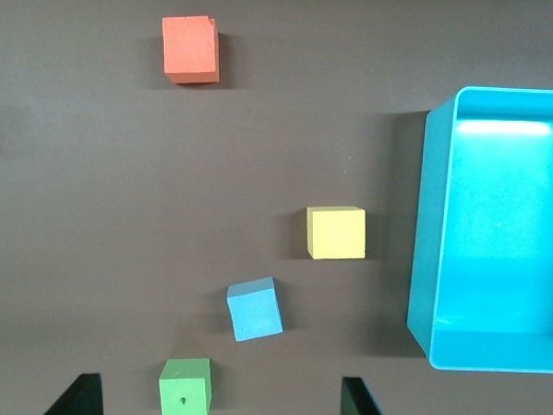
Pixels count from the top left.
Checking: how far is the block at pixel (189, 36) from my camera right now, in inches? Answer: about 18.3in
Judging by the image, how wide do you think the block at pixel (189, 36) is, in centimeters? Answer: about 6.2cm
